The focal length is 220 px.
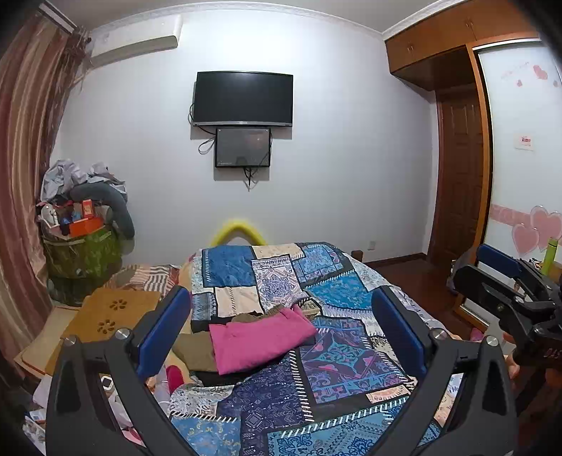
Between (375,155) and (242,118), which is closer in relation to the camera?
(242,118)

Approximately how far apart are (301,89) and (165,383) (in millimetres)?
1926

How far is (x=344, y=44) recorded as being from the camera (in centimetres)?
145.1

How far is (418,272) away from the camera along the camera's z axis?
1.970 m

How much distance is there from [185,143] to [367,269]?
4.764 feet

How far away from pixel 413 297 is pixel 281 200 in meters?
1.403

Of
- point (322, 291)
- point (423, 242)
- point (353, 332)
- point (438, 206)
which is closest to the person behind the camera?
point (353, 332)

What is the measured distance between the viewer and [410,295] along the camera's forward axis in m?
1.611

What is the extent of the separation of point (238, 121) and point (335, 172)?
0.882 meters

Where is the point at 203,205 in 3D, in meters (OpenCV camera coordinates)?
(-0.583, -0.167, 1.576)

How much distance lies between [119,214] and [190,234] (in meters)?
0.599

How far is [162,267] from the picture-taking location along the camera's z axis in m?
1.008

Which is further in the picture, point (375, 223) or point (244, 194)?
point (375, 223)

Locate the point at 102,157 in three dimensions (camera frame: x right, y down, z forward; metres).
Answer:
(-1.447, -0.563, 1.256)

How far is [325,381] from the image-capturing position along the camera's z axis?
0.326 metres

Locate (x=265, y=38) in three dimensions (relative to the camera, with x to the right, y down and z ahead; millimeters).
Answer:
(-135, -1579, 1305)

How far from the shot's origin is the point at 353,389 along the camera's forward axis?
295mm

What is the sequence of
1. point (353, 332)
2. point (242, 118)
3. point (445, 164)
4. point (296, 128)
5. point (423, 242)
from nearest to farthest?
point (353, 332), point (242, 118), point (296, 128), point (445, 164), point (423, 242)

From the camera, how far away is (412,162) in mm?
1937

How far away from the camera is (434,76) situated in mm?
1360

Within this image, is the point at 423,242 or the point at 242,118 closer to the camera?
the point at 242,118

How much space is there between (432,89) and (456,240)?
5.697ft

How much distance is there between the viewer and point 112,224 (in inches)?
50.72
